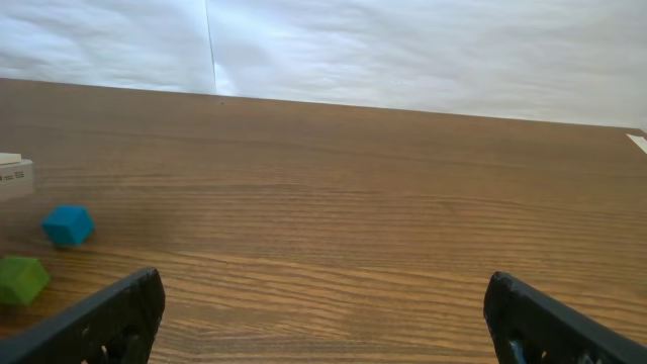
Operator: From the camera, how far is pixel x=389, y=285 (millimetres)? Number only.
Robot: 296
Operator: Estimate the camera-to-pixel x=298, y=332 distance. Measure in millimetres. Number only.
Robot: 256
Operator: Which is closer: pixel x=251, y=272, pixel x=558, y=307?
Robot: pixel x=558, y=307
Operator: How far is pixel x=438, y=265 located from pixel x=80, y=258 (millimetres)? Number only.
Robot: 336
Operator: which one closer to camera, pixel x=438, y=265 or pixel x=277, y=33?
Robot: pixel x=438, y=265
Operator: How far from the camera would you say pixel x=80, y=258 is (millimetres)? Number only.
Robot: 305
